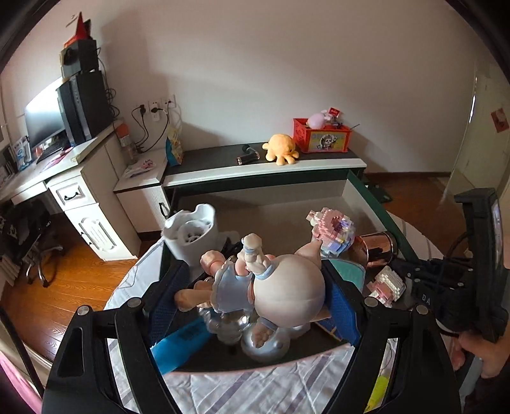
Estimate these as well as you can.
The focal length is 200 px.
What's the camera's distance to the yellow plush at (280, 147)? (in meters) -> approximately 0.995 meters
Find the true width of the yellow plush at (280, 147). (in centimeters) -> approximately 16.9 centimeters
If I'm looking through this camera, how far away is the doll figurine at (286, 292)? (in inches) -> approximately 3.0 inches
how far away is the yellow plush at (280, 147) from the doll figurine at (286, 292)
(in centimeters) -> approximately 99.9 centimeters
